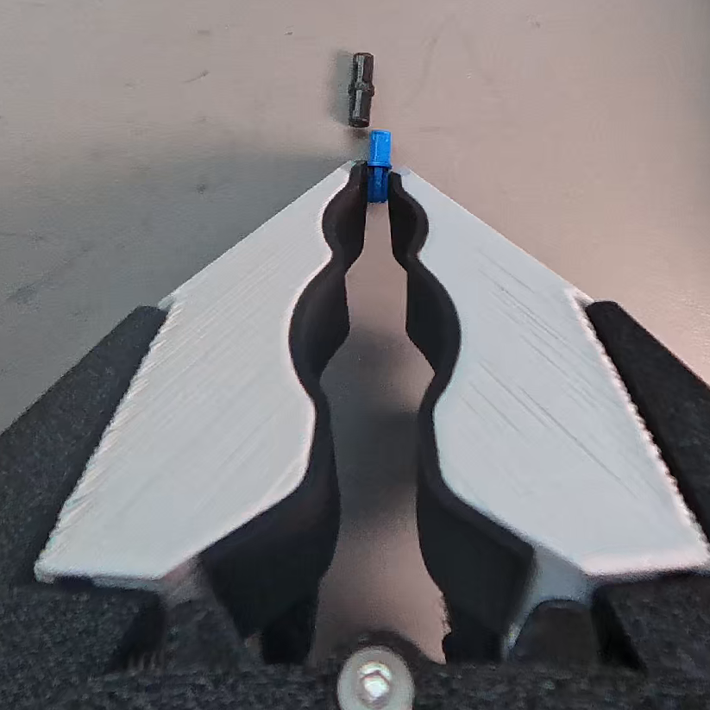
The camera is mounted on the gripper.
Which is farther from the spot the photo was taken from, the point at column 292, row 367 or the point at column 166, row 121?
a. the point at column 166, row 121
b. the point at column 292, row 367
a. the point at column 166, row 121
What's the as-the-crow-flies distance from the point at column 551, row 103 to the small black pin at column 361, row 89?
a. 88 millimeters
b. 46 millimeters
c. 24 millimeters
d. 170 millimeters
b. 46 millimeters
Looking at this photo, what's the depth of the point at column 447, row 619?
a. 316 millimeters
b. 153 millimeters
b. 153 millimeters
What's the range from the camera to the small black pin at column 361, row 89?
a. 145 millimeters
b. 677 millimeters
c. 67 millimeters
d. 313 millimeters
a. 145 millimeters
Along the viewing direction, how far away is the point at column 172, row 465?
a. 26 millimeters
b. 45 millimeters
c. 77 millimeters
c. 77 millimeters
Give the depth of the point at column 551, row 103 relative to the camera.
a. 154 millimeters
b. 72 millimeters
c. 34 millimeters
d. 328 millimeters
a. 154 millimeters
